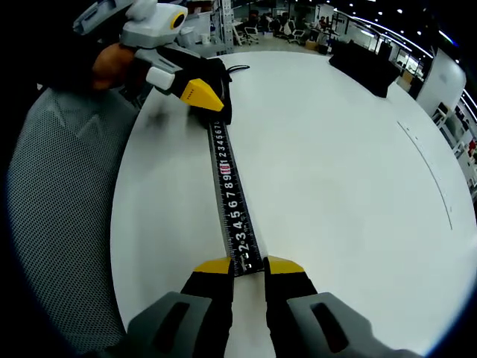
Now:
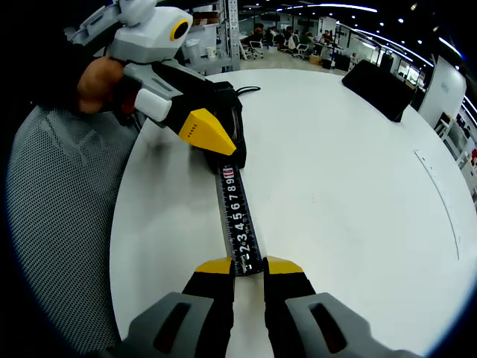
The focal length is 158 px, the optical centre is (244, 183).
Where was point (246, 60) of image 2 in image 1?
[241, 45]
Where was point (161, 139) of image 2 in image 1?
[162, 111]
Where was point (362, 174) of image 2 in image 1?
[341, 132]
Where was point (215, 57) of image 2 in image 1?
[209, 43]
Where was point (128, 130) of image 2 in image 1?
[130, 110]
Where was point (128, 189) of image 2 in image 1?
[133, 151]
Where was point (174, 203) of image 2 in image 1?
[173, 156]
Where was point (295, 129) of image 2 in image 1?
[279, 97]
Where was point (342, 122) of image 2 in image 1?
[324, 93]
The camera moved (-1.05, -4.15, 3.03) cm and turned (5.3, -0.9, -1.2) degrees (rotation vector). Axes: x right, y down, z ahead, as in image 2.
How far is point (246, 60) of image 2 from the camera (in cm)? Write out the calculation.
Match in image 1: (241, 45)
Lens distortion: too large to triangulate
Estimated depth ≈ 300.7 cm
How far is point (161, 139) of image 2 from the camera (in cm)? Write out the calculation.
Match in image 1: (162, 111)
Lens distortion: too large to triangulate
Estimated depth ≈ 22.5 cm
